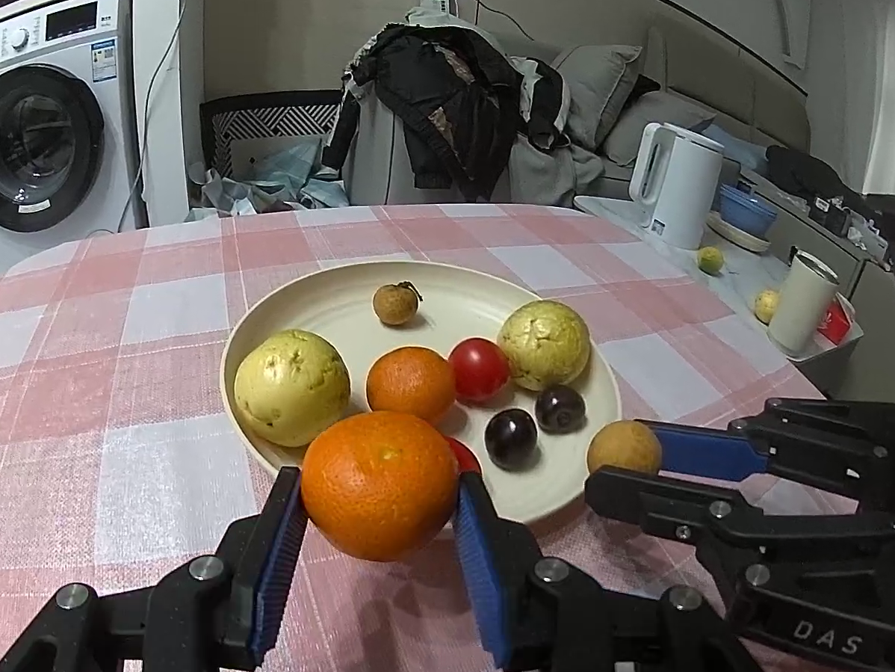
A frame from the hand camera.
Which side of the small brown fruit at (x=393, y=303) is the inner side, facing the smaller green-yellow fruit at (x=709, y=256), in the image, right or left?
Right.

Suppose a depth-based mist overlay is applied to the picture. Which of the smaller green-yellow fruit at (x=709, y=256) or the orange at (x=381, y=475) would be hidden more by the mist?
The smaller green-yellow fruit.

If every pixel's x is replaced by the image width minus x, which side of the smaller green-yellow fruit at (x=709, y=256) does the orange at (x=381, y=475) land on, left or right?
Right.

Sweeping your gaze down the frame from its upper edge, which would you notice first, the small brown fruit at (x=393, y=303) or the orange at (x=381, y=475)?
The small brown fruit.

